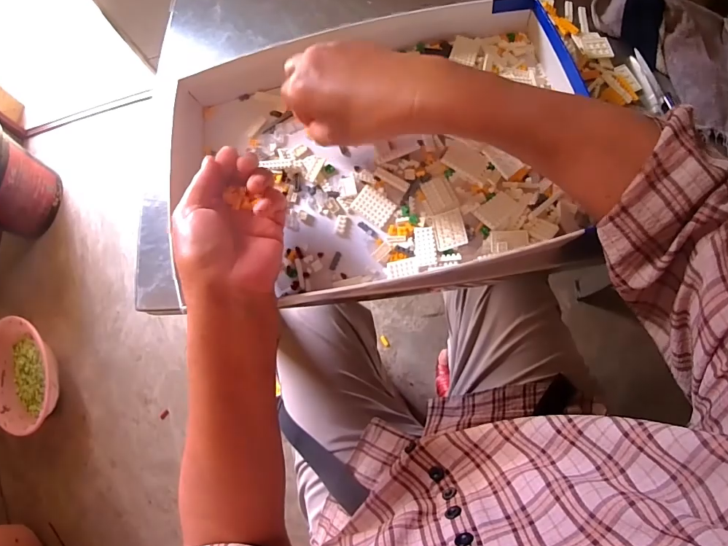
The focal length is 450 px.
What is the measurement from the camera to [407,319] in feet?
3.381

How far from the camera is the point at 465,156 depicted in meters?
0.367

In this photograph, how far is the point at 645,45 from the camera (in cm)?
36.4

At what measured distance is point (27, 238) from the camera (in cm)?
127.4

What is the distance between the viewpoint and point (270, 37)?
0.436m

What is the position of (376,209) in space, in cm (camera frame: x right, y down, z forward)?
(1.1, -5.3, 37.4)

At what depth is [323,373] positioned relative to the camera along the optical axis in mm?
537

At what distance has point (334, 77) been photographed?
276 millimetres

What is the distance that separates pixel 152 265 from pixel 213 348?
0.170 metres

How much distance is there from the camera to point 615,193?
0.252 metres

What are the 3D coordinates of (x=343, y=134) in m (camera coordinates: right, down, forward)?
(-0.014, -0.096, 0.303)

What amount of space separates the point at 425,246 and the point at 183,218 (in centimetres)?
18.6

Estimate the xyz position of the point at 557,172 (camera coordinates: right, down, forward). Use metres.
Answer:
(0.124, -0.060, 0.262)

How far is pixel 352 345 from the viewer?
57.7 cm

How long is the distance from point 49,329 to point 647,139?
5.041 ft
